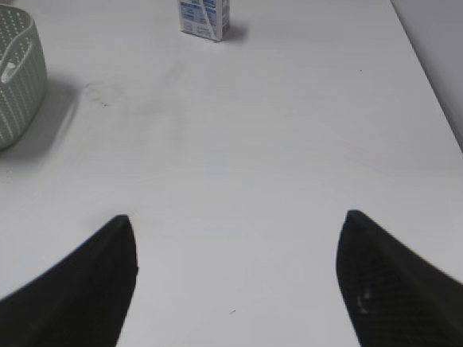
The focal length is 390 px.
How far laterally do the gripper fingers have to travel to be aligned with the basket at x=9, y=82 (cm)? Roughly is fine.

22 centimetres left

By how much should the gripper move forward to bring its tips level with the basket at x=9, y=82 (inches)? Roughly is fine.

about 12 inches

